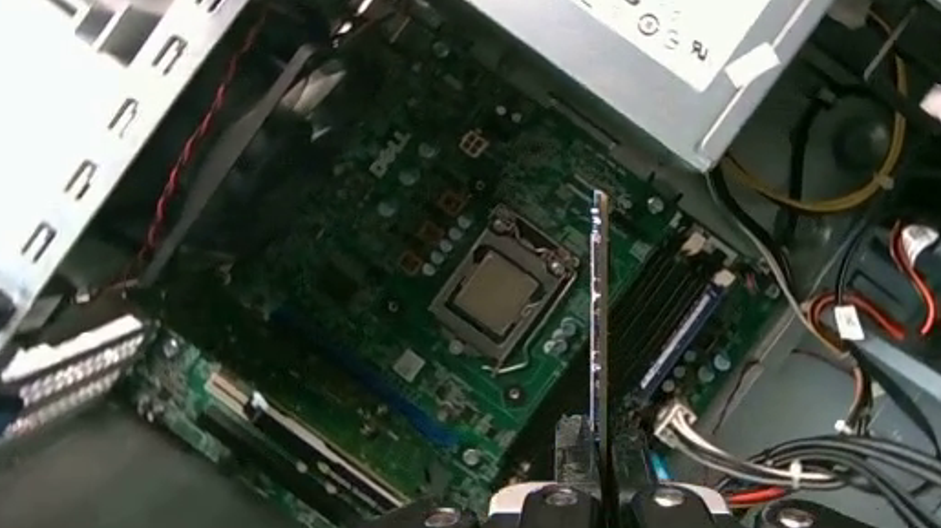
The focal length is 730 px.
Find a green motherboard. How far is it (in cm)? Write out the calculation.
Location: (377, 357)
Edge pixels: (259, 491), (543, 106)
Apparent span = √((543 − 259)² + (491 − 106)²) = 478 px
True span ≈ 24.3 cm
Depth = focal length × true span ÷ apparent span = 730 × 24.3 ÷ 478 = 37.1 cm
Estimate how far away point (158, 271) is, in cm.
22.1
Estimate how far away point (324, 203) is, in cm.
36.3
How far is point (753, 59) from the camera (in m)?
0.218
